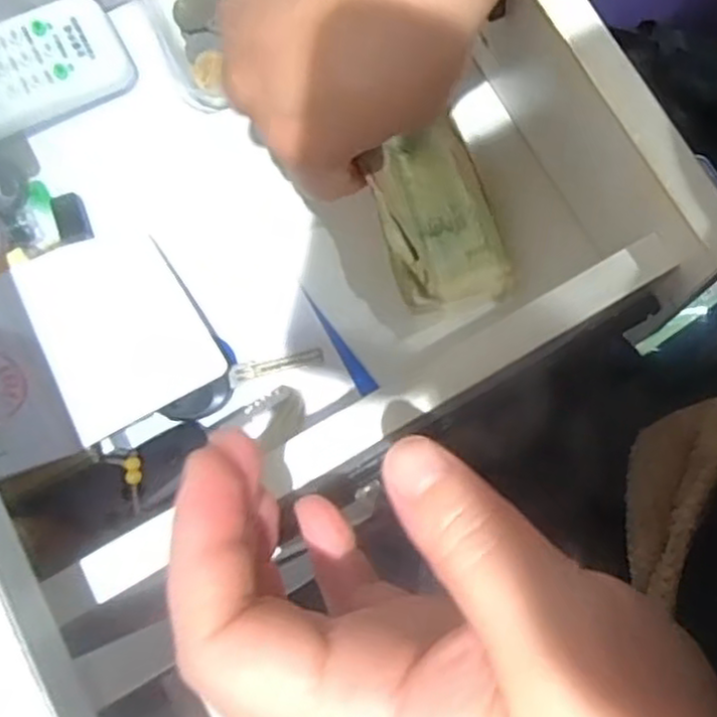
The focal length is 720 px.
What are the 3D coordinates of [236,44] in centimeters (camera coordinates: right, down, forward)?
(-3.7, -10.3, 24.3)

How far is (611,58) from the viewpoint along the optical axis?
22.5cm

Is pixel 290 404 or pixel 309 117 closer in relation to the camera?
pixel 309 117

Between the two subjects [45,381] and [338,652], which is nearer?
[338,652]

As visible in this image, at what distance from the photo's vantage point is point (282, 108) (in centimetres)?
23.5

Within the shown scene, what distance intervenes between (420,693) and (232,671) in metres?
0.036

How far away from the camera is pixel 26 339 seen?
324 mm

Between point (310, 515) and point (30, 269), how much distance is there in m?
0.188

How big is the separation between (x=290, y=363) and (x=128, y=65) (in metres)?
0.163

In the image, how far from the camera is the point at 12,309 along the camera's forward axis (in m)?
0.328

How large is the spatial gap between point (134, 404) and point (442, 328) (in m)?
0.130

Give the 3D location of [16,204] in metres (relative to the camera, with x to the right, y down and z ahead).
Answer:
(-0.149, -0.071, 0.362)

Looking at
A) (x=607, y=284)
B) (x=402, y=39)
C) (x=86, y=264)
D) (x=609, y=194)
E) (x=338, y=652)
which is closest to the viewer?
(x=338, y=652)

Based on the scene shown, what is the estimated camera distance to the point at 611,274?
239 millimetres

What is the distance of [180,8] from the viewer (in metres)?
0.369

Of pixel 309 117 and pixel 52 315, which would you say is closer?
pixel 309 117

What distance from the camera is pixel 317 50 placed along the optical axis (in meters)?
0.219

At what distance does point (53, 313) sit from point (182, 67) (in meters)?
0.132

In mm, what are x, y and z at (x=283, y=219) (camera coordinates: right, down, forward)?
(-31, -66, 349)

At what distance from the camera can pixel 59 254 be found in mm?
339

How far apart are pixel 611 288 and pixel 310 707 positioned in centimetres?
16.2

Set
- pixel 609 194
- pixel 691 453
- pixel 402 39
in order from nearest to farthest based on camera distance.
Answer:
pixel 402 39 < pixel 609 194 < pixel 691 453

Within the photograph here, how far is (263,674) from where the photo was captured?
0.488ft
